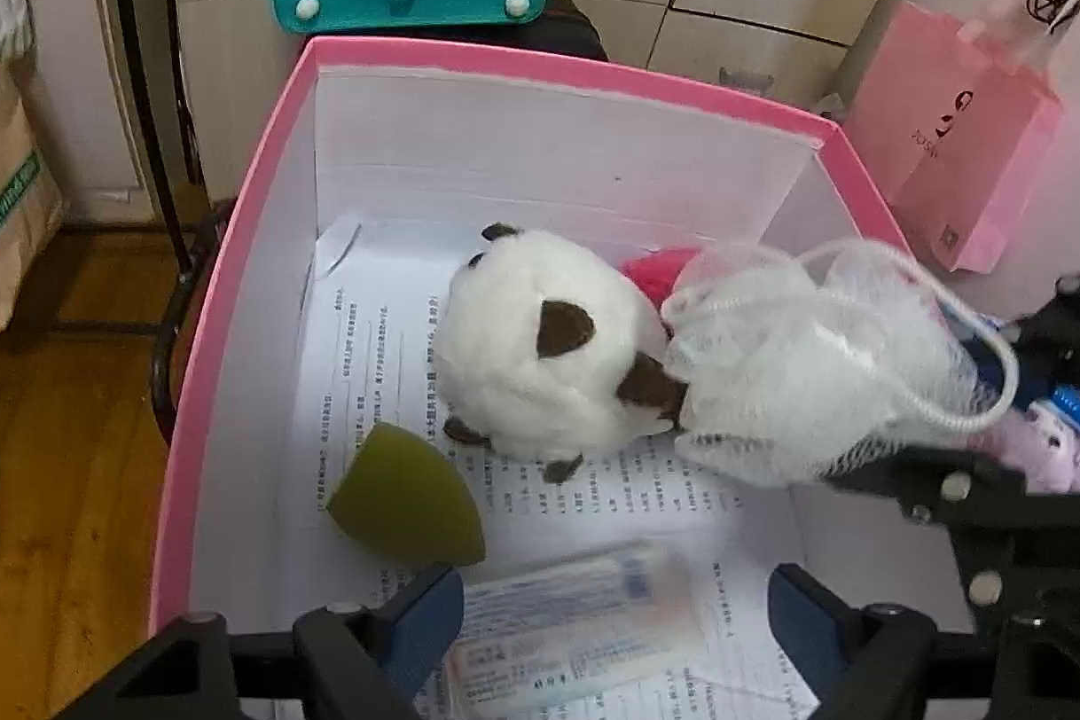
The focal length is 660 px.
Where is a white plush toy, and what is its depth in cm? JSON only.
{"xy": [547, 353], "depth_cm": 19.8}
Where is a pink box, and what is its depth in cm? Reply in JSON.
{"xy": [250, 246], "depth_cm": 14.7}
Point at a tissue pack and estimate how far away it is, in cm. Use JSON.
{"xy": [574, 637], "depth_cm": 22.0}
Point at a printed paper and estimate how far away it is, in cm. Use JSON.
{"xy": [392, 371], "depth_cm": 25.1}
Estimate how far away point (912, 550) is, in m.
0.197
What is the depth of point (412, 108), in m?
0.214
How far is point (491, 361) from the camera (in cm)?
20.0
